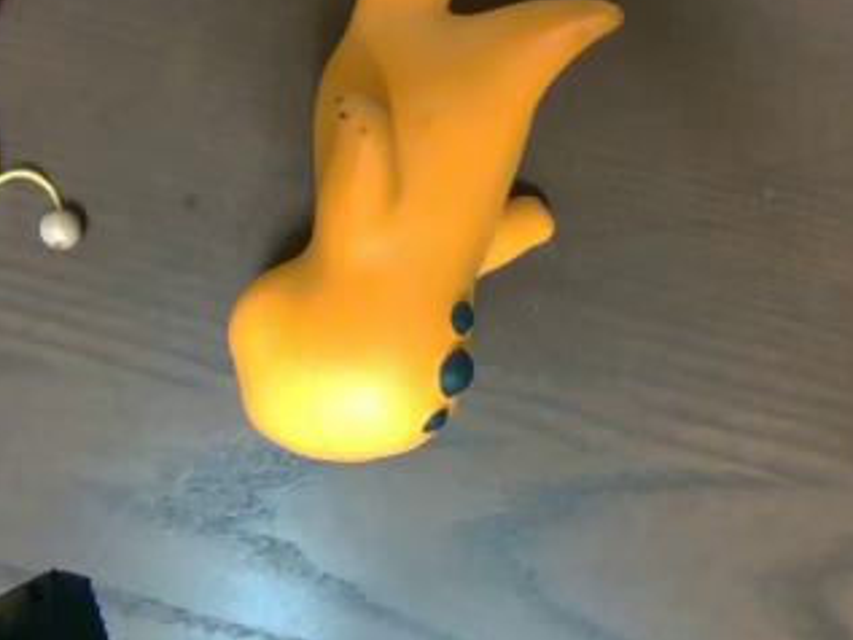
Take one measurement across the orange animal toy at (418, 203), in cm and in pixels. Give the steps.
Real size ≈ 12.9 cm
Endpoints: (324, 459), (490, 13)
Apparent size = sqrt((490 - 324)^2 + (459 - 13)^2) = 476 px
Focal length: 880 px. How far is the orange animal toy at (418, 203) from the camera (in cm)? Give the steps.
Depth = focal length * real size / apparent size = 880 * 12.9 / 476 = 23.8 cm
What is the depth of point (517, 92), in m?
0.234
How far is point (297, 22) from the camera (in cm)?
28.2
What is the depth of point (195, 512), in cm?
28.5
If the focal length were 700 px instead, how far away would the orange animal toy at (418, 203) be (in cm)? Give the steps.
Depth = focal length * real size / apparent size = 700 * 12.9 / 476 = 19.0 cm
